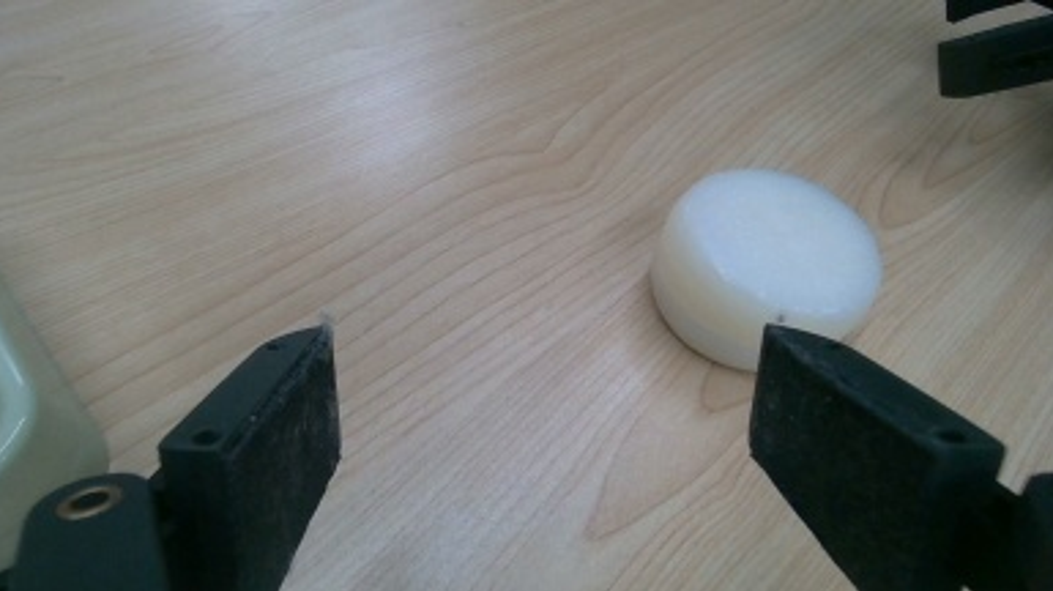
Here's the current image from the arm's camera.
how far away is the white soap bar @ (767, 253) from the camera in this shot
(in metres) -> Maybe 0.173 metres.
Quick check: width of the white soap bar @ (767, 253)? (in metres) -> About 0.061 metres.
